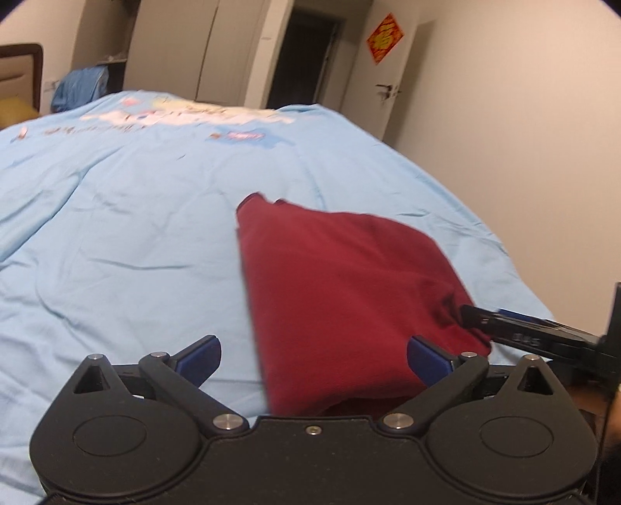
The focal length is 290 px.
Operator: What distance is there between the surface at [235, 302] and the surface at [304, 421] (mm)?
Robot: 202mm.
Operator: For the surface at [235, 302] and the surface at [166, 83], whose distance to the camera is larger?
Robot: The surface at [166, 83].
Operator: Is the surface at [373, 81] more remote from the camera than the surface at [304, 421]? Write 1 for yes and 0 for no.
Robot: 1
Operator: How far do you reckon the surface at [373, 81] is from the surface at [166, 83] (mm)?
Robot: 1907mm.
